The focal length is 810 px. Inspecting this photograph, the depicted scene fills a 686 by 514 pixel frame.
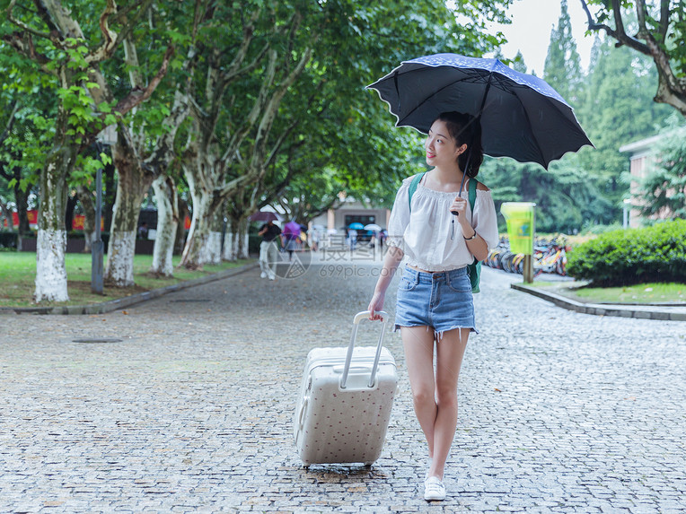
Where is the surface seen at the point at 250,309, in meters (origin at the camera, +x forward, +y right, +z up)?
(14.20, -1.62, -0.93)

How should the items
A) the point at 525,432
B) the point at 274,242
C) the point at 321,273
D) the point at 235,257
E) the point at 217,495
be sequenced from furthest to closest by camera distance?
the point at 235,257 > the point at 321,273 > the point at 274,242 > the point at 525,432 > the point at 217,495

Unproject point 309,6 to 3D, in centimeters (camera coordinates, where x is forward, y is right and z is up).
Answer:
(1603, -67, 496)

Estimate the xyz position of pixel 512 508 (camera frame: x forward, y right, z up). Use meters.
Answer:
(3.79, 0.79, -1.18)

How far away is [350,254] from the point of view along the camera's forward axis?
163 ft

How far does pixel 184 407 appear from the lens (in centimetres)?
594

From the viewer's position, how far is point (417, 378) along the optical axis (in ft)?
13.0

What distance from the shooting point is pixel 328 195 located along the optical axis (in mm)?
58243

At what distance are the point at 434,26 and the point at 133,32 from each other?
241 inches

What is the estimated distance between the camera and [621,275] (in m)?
17.4

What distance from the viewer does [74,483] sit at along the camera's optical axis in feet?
13.3

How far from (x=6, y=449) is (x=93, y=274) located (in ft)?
37.0

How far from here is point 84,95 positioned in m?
13.1

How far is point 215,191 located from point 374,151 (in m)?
5.36

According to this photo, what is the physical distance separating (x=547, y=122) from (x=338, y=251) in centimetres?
4756

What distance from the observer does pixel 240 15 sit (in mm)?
20041

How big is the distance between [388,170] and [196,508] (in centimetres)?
2337

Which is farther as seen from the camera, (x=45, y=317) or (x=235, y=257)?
(x=235, y=257)

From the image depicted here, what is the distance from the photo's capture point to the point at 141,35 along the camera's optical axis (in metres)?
14.4

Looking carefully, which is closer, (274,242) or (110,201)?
(274,242)

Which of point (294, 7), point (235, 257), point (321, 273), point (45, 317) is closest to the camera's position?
point (45, 317)

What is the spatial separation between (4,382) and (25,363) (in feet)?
3.66

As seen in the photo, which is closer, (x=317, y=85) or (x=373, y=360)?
(x=373, y=360)
